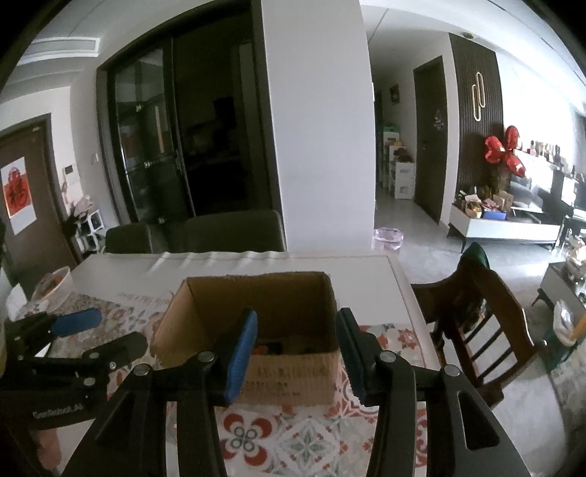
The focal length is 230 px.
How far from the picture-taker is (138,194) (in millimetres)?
1571

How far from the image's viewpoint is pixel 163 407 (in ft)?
0.179

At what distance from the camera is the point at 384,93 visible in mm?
3186

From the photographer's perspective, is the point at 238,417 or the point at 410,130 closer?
the point at 238,417

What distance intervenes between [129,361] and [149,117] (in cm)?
187.6

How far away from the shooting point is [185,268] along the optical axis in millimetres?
650

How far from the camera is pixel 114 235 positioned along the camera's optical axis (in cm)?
80.1

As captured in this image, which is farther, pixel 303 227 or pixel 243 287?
pixel 303 227

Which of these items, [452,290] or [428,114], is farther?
[428,114]

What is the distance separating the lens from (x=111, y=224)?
1604mm

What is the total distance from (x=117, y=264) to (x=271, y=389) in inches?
33.93

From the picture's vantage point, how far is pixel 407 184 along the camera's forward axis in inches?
119.40

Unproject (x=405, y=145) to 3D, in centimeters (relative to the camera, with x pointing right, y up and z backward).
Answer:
(177.2, 175.3, -308.0)

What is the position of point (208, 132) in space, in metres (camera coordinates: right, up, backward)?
(-0.621, 0.847, -1.348)

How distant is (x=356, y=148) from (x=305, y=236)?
0.647 metres

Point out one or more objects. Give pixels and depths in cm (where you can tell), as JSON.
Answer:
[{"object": "wooden chair", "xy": [476, 305], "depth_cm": 43.2}, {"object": "box", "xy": [293, 378], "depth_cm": 22.6}, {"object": "white bowl", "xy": [55, 286]}]

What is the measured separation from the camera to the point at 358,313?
440mm

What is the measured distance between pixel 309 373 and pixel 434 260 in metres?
1.974
